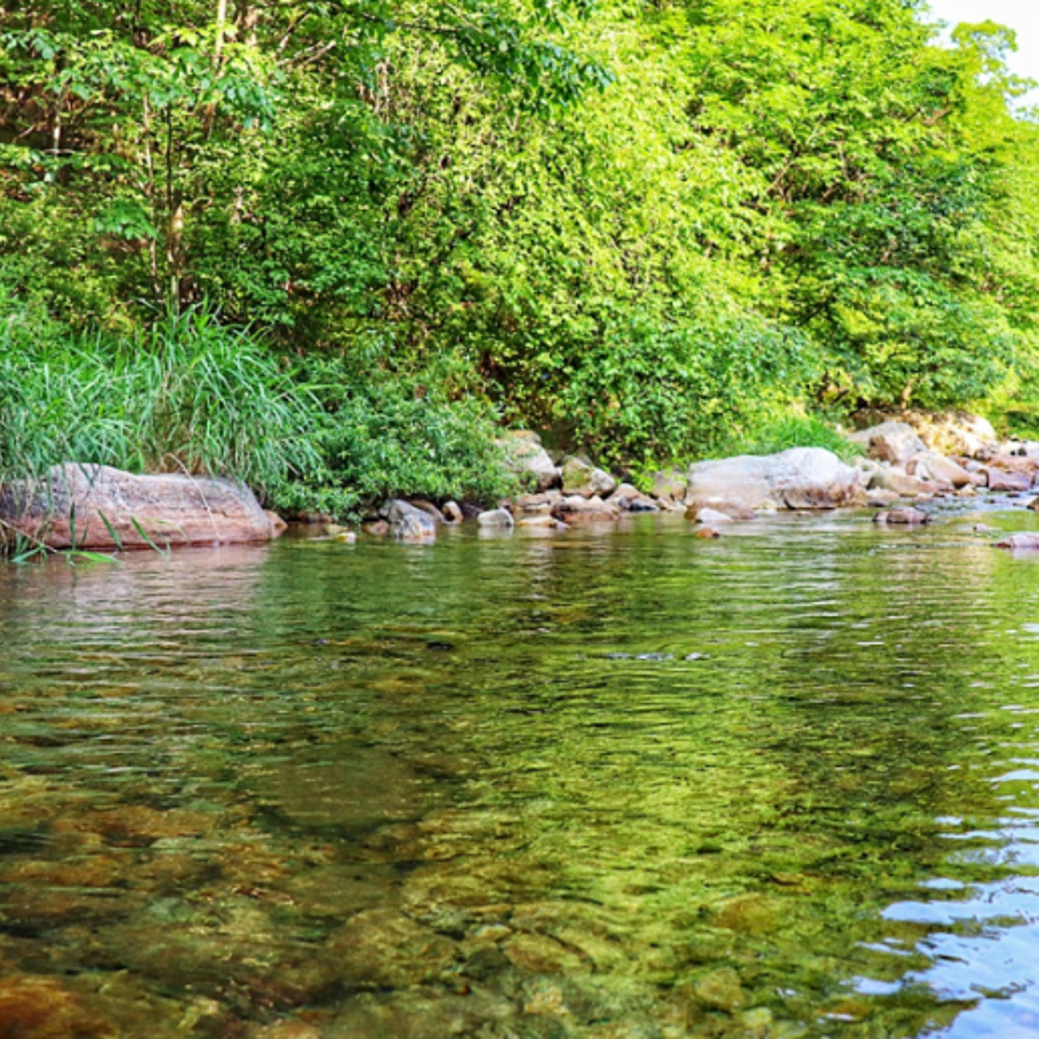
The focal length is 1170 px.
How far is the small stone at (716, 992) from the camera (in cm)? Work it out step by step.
Endpoints: (693, 989), (743, 989)
Real span ≈ 6.9 cm
Span in the image = 743 - 693 = 50 px
Depth = focal length · real span / span in the image = 1170 · 6.9 / 50 = 161.5 cm
